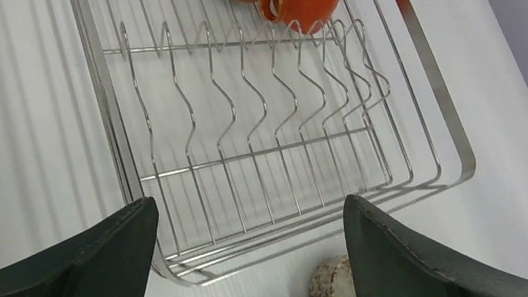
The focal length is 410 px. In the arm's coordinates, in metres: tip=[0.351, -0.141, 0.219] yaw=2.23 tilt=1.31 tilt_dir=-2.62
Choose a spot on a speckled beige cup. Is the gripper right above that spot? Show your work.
Speckled beige cup: at (332, 296)
Spot straight below the gripper: (133, 270)
Gap right in the image ≈ 0.174 m
Gap up in the image ≈ -0.014 m
Image right, in the arm's axes = (cos(yaw), sin(yaw)) = (cos(2.23), sin(2.23)) = (-0.612, 0.790)
Image up, in the arm's axes = (-sin(yaw), cos(yaw)) = (-0.790, -0.612)
Move = gap right × image right + gap up × image up = 0.174 × (-0.612, 0.790) + (-0.014) × (-0.790, -0.612) = (-0.095, 0.146) m
Goal = tip + move = (0.351, -0.141) + (-0.095, 0.146) = (0.256, 0.005) m
Distance to move = √((-0.095)² + 0.146²) = 0.174 m
Lined up (within 0.02 m)? 0.174 ≥ 0.02, so no
